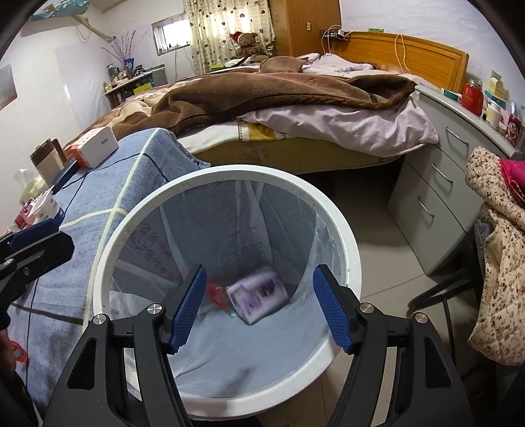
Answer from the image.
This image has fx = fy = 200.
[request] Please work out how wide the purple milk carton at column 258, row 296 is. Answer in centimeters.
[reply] The purple milk carton at column 258, row 296: about 7.6 cm.
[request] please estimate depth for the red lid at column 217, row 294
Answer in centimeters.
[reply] That's 27.2 cm.
